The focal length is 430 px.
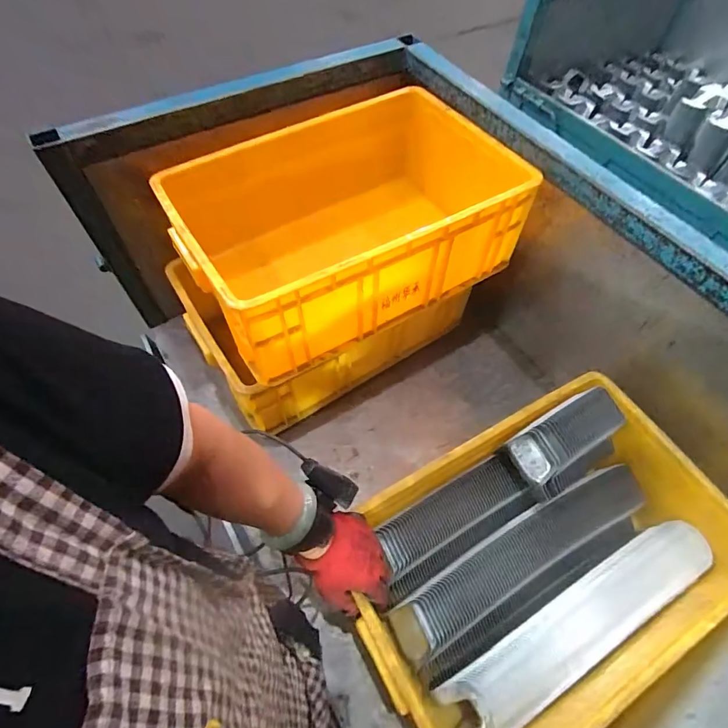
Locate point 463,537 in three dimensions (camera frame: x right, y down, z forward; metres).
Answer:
(0.144, 0.253, 0.630)

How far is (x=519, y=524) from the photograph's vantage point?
0.637 m

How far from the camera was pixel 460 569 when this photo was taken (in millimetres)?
606

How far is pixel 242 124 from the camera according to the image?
646mm

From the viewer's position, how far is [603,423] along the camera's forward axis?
63.1 centimetres

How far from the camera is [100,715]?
0.157m

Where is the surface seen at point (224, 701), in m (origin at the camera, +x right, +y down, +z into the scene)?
(-0.070, 0.169, 0.217)

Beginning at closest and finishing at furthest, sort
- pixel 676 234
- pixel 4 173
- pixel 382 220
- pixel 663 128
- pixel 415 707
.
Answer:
pixel 415 707, pixel 676 234, pixel 4 173, pixel 382 220, pixel 663 128

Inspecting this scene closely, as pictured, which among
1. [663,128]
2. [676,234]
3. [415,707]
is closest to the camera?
[415,707]

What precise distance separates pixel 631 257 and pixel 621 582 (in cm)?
44.2

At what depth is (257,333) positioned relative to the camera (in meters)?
0.543

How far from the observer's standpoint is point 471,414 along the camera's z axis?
0.826 metres

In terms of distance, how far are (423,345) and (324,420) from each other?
9.96 inches

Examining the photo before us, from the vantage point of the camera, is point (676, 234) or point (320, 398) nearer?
point (676, 234)

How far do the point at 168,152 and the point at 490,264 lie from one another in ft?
1.704

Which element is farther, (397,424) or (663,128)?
(663,128)

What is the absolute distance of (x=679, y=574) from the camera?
57.9cm

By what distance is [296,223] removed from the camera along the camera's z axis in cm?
78.8

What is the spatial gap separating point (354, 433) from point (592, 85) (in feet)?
3.439

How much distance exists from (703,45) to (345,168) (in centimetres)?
114.0

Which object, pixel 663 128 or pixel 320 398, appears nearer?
pixel 320 398

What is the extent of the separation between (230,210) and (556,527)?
706 mm

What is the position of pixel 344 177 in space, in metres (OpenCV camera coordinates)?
(-0.035, -0.334, 0.773)
